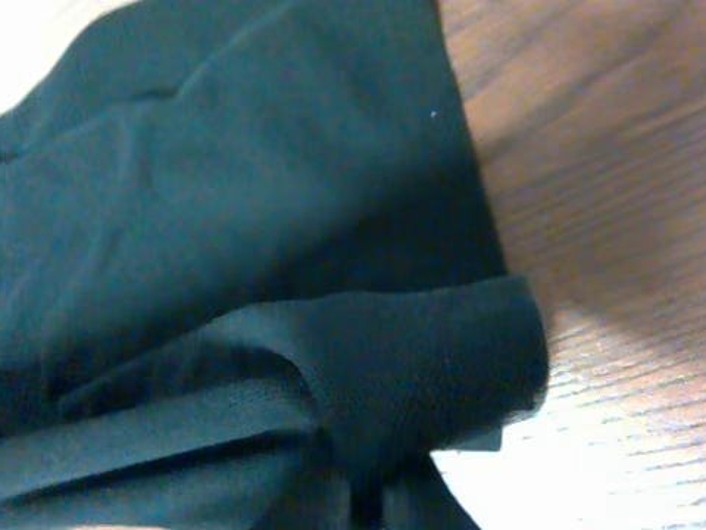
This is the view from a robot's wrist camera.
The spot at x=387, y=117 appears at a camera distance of 18 cm.
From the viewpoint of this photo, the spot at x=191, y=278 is 22 cm away.
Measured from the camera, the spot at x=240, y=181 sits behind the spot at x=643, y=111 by 7 cm.
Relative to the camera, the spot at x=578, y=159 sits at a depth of 15 cm.
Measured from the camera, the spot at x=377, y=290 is 18 cm away.
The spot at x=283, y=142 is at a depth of 20 cm.
